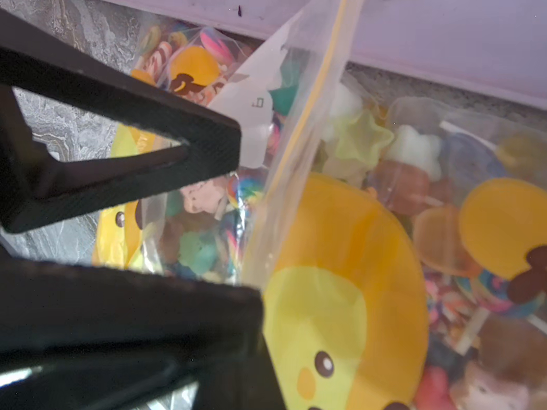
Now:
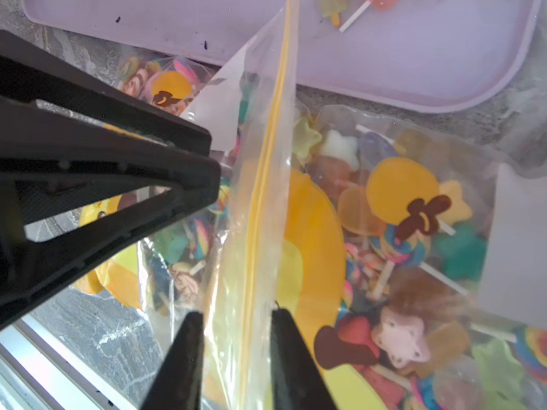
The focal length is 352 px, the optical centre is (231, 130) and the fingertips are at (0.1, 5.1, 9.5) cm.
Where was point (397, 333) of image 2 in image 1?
[490, 402]
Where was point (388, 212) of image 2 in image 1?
[495, 258]
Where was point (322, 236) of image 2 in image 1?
[394, 277]
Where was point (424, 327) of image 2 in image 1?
[529, 399]
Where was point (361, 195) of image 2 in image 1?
[449, 221]
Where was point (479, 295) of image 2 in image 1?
out of view
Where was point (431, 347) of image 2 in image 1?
out of view
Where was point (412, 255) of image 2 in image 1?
[517, 305]
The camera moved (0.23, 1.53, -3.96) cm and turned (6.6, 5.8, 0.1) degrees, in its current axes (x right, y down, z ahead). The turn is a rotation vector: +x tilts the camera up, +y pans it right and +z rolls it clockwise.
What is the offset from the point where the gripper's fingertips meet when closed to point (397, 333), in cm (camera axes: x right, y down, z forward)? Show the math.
Same point in image 1: (490, 402)
Lens distortion: small
Corrected for the turn = (490, 402) rotated by (-6.6, -5.8, -0.1) degrees = (461, 450)
Parallax in y = 450 − 333 = 117 px
Pixels from centre = 450 − 130 = 320 px
Depth = (focal length × move down − pixels from centre × move ahead) ÷ parallax = (352 × 1.53 − 320 × (-3.96)) ÷ 117 = (538.56 − (-1267.2)) ÷ 117 = 1805.76 ÷ 117 = 15.4 cm
Right of the camera ≈ 7.3 cm
Down from the camera ≈ 8.2 cm
Offset = (right, down, depth) − fingertips = (7.3, 8.2, 15.4) − (0.1, 5.1, 9.5) = (7.2, 3.1, 5.9) cm
Would the fingertips close on that exact spot? no
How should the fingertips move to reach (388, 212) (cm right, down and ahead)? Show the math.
Same point in image 1: (495, 258)
Lens distortion: small
Corrected for the turn = (495, 258) rotated by (-6.6, -5.8, -0.1) degrees = (454, 295)
Parallax in y = 295 − 212 = 83 px
Pixels from centre = 295 − 130 = 165 px
Depth = (focal length × move down − pixels from centre × move ahead) ÷ parallax = (352 × 1.53 − 165 × (-3.96)) ÷ 83 = (538.56 − (-653.4)) ÷ 83 = 1191.96 ÷ 83 = 14.4 cm
Right of the camera ≈ 6.4 cm
Down from the camera ≈ 3.1 cm
Offset = (right, down, depth) − fingertips = (6.4, 3.1, 14.4) − (0.1, 5.1, 9.5) = (6.3, -2.0, 4.9) cm
Would the fingertips close on that exact spot? no
